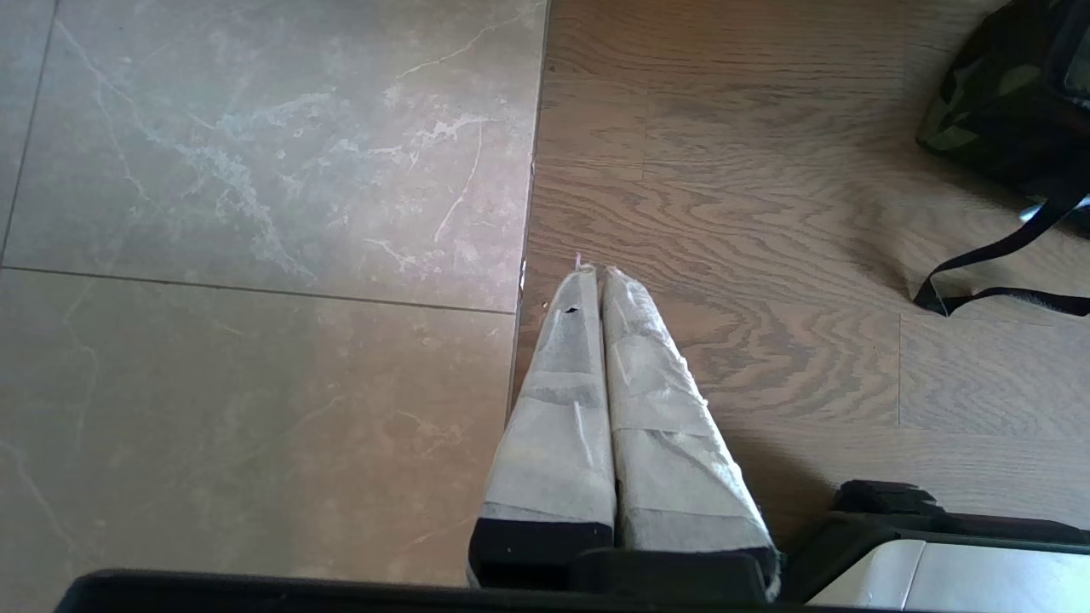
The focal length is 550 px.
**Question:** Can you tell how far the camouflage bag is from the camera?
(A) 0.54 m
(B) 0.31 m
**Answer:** (A)

